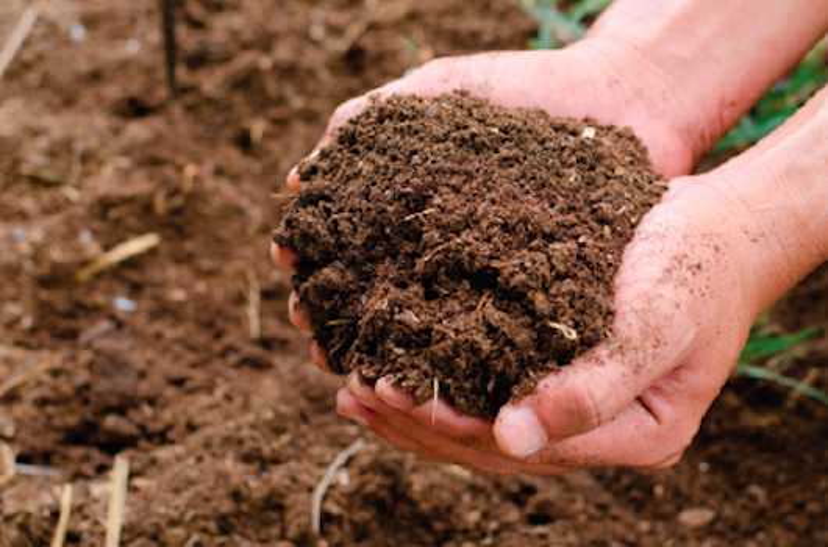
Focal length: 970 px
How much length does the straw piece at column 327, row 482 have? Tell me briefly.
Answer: I'd put the straw piece at column 327, row 482 at 0.050 meters.
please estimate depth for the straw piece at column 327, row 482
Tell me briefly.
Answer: The straw piece at column 327, row 482 sits about 0.480 meters away.
